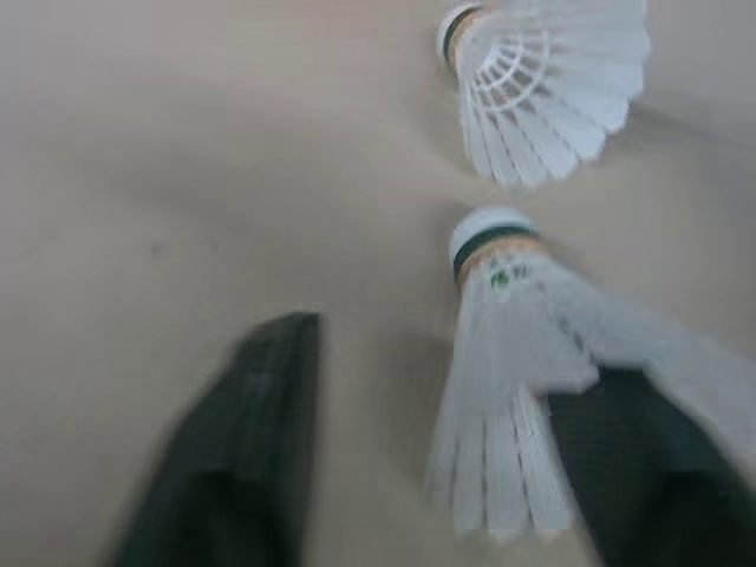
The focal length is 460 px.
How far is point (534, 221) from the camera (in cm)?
14.3
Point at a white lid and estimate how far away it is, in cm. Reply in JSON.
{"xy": [489, 217], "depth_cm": 12.7}
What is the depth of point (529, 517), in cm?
9.9
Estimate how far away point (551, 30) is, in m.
0.16
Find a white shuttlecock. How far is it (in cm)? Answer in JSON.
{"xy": [549, 70], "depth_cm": 16.0}
